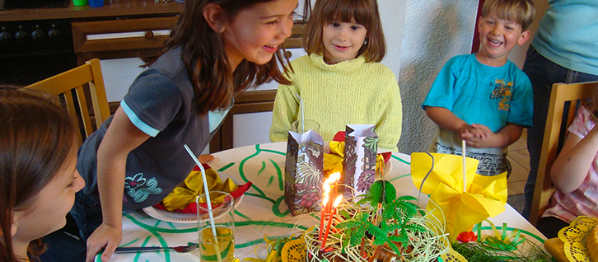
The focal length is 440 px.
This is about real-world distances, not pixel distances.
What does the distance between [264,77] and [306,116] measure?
1.80 ft

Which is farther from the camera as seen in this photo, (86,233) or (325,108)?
(325,108)

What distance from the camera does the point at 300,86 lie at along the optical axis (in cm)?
159

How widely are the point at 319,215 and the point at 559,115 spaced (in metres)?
0.78

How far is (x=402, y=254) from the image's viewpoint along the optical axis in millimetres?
689

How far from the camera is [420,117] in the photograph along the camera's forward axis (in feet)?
7.01

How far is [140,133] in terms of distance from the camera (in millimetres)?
811

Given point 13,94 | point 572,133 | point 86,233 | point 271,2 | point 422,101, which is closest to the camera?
point 13,94

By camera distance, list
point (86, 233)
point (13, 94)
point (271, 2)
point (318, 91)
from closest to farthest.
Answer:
point (13, 94)
point (271, 2)
point (86, 233)
point (318, 91)

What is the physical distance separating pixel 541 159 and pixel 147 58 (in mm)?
1109

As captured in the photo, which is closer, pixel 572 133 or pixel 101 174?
pixel 101 174

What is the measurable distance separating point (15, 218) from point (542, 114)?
5.74ft

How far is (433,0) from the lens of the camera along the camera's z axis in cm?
187

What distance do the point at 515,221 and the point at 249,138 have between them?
166cm

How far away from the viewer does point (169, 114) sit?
0.81 m

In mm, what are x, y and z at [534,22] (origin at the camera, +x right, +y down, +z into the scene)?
(1699, -780, 3174)

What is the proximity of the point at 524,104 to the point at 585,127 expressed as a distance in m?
0.41

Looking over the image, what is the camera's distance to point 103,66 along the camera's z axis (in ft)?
6.76

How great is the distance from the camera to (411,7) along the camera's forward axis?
6.15 ft

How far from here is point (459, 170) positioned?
2.97ft

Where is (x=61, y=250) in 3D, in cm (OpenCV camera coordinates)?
(-57, 29, 105)

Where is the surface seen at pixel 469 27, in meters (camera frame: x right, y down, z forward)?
(0.76, -0.46, 1.96)

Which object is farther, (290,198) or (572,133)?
(572,133)
